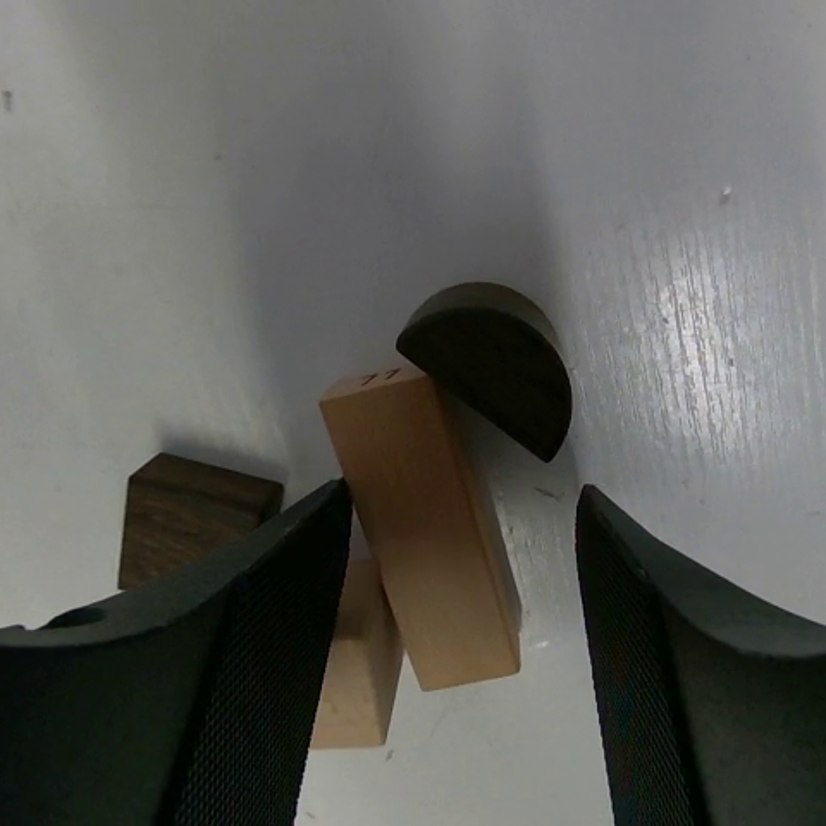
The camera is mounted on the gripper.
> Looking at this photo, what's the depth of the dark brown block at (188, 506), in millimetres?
145 mm.
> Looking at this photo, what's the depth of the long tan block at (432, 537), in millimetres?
141 mm.
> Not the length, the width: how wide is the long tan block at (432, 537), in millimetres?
25 mm.
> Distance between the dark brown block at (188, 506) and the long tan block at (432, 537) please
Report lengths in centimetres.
5.4 cm.
